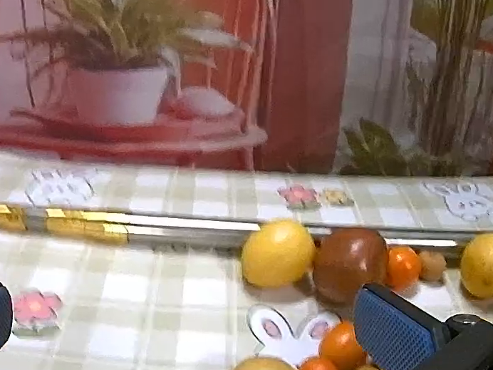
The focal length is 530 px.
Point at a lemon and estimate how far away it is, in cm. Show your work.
Position in the image: (280, 250)
Edge pixels: (241, 253), (314, 253)
Span in the image = 314 − 241 = 73 px
Real span ≈ 5.8 cm
Depth = focal length × real span ÷ span in the image = 530 × 5.8 ÷ 73 = 42.1 cm
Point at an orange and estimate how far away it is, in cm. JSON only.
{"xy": [339, 346], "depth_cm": 33.3}
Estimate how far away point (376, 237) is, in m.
0.395
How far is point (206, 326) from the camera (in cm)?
38.6
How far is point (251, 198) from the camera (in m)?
0.556
